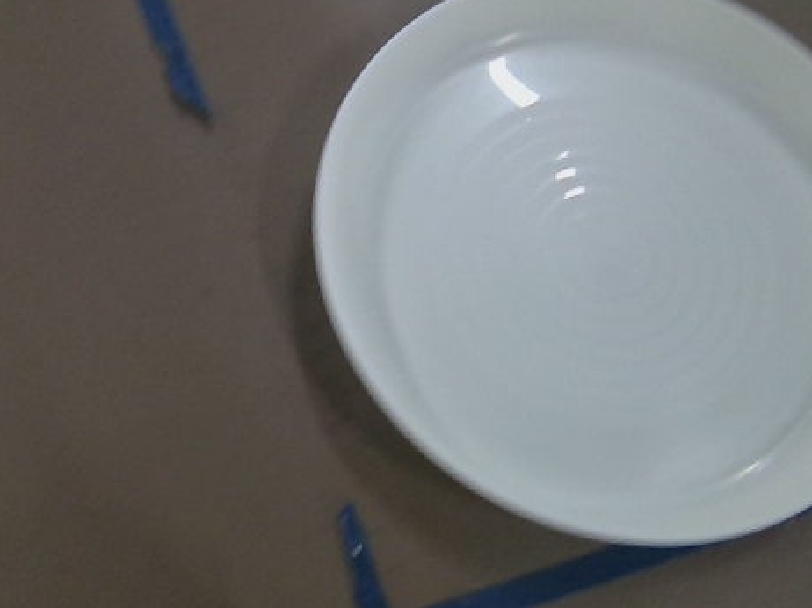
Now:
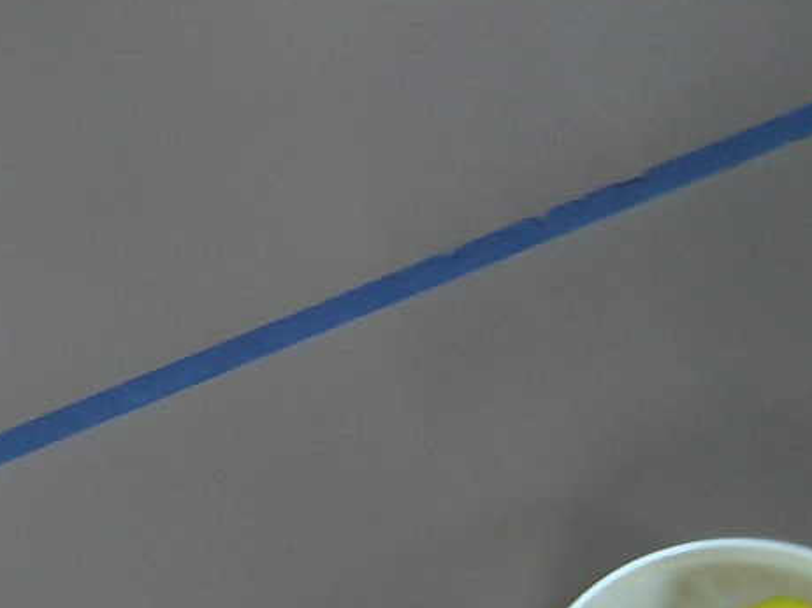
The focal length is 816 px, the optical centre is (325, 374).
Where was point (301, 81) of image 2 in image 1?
out of view
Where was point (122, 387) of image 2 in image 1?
out of view
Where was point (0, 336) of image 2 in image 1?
out of view
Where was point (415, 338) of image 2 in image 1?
out of view
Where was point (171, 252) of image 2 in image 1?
out of view
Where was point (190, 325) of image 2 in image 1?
out of view
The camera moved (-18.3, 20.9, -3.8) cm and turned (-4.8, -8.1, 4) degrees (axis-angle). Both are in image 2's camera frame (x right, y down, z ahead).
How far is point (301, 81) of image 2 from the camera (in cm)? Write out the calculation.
Same point in image 1: out of view, so can't triangulate
Depth ≈ 28.1 cm
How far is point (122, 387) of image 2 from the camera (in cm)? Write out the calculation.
Same point in image 1: out of view, so can't triangulate
Depth ≈ 27.4 cm
